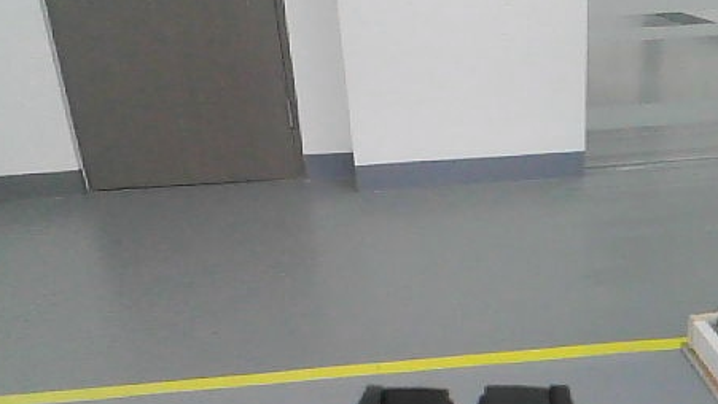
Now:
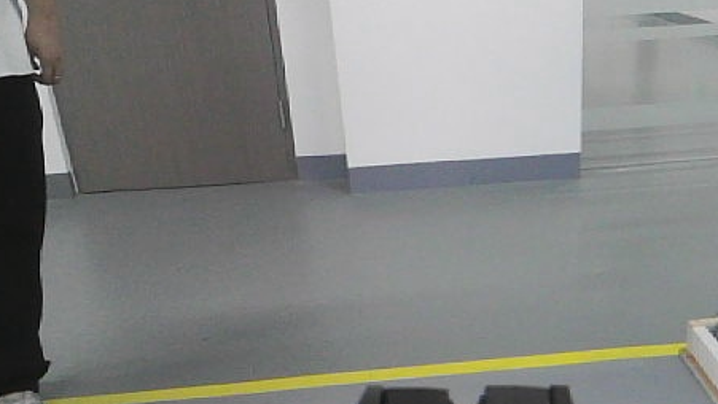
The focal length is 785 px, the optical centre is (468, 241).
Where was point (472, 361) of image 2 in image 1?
[476, 355]
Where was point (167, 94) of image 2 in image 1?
[177, 93]
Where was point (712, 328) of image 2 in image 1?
[713, 322]
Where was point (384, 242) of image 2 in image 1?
[390, 239]
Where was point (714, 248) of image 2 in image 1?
[715, 246]
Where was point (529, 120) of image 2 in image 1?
[533, 119]
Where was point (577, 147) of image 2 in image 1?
[580, 145]
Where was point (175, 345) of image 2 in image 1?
[185, 339]
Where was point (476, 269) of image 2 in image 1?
[481, 265]
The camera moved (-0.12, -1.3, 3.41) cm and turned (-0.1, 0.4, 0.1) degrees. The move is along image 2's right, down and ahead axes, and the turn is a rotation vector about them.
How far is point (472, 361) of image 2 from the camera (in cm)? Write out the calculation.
In image 1: (476, 355)
Lens distortion: small
Without the rotation = (476, 355) rotated by (0.1, -0.4, -0.1) degrees = (471, 354)
Disparity in y = 354 - 361 = -7 px, too small to triangulate
Depth: about 190.0 cm
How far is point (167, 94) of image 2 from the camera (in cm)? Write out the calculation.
In image 1: (177, 93)
Lens distortion: small
Without the rotation = (177, 93) rotated by (0.1, -0.4, -0.1) degrees = (170, 92)
Disparity in x = 170 - 167 = 3 px, too small to triangulate
Depth: about 319.6 cm
